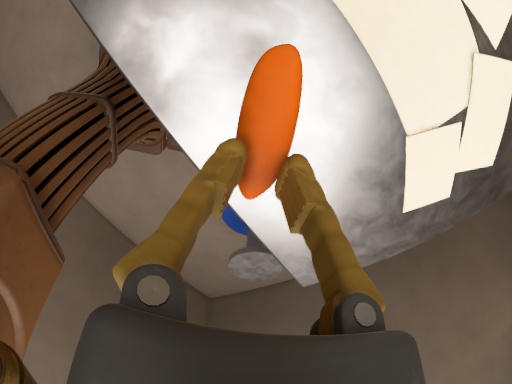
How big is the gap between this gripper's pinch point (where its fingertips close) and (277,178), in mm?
11

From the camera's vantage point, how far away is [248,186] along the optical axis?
0.453 ft

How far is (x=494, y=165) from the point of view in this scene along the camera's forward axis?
27.8 centimetres

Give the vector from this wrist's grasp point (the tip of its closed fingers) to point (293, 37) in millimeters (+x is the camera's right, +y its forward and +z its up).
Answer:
(37, 69, 151)

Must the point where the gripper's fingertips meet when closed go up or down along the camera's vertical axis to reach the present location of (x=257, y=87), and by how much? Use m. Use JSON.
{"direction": "up", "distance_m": 0.038}

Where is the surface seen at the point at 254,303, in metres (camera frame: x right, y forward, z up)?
(-0.014, 1.915, -1.016)

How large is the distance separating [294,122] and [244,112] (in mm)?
27

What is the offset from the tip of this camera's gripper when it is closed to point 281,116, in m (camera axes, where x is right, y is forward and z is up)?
(0.009, -0.025, 0.023)

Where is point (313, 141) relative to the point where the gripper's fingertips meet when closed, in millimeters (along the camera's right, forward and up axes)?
(70, 148, 50)

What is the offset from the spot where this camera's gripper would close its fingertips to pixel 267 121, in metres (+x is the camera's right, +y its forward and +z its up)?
(0.002, -0.023, 0.021)

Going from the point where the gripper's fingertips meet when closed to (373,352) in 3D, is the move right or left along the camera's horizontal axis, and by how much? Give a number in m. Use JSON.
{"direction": "right", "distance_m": 0.024}

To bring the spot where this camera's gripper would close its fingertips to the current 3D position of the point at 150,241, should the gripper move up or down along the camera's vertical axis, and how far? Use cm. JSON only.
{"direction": "down", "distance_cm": 3.0}

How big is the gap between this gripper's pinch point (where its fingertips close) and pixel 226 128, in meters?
0.159

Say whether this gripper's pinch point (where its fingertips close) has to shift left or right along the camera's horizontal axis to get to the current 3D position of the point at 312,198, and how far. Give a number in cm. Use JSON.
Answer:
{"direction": "right", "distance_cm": 2.3}

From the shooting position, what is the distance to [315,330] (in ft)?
0.235

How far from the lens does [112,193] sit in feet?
4.428

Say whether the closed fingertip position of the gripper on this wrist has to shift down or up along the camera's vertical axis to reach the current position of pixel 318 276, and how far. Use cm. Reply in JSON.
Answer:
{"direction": "down", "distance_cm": 5.1}

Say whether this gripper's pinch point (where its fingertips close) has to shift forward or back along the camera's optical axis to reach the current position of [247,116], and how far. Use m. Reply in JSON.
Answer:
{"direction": "back", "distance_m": 0.019}

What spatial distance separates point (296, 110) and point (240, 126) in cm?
3.2

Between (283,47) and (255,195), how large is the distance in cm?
8.9
